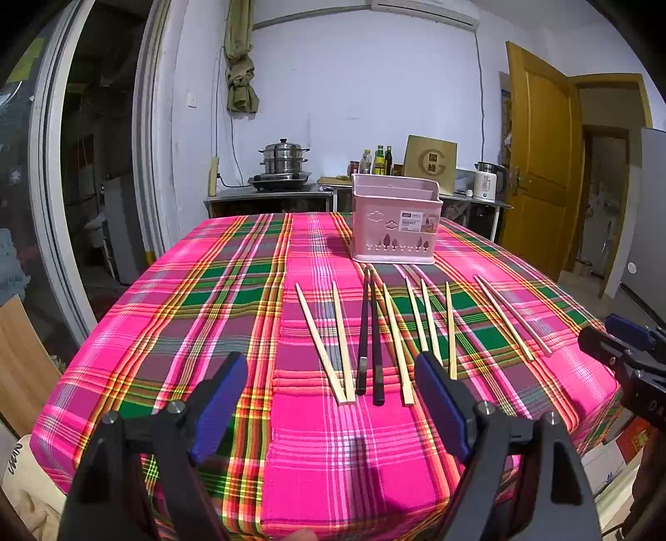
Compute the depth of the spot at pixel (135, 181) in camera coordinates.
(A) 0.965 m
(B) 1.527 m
A
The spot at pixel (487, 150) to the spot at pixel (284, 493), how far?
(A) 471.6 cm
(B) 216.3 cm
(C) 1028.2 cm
B
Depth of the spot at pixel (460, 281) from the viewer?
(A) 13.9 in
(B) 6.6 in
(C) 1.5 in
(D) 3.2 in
A
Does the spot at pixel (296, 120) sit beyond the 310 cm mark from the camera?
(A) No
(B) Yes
A
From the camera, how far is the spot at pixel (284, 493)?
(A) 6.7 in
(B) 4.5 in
B
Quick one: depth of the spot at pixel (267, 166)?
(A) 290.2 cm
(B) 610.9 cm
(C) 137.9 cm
C
